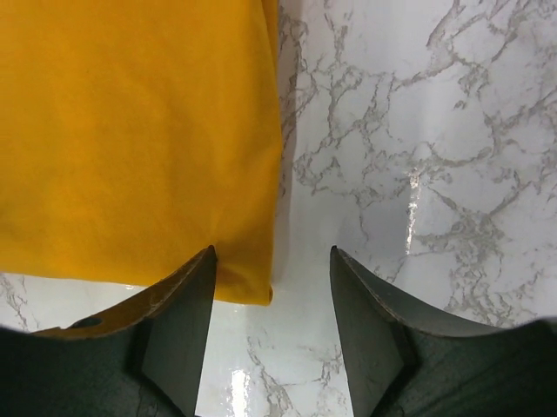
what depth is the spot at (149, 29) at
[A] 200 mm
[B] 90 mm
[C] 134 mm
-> C
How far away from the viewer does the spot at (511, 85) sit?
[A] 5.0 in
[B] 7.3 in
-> A
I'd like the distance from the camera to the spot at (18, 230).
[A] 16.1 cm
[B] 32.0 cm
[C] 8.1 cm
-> A
